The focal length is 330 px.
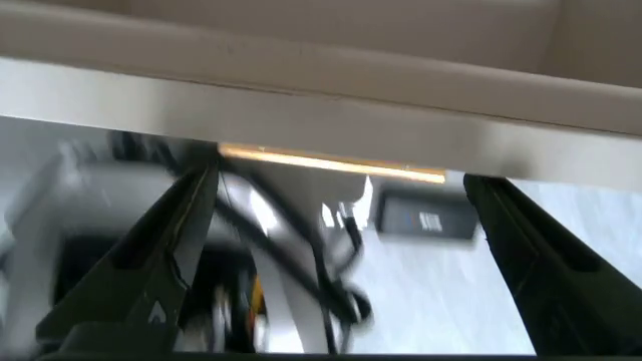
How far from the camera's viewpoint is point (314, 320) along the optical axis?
52.3 centimetres

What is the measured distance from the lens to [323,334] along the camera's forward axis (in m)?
0.54

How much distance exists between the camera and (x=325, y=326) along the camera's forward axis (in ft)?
1.74
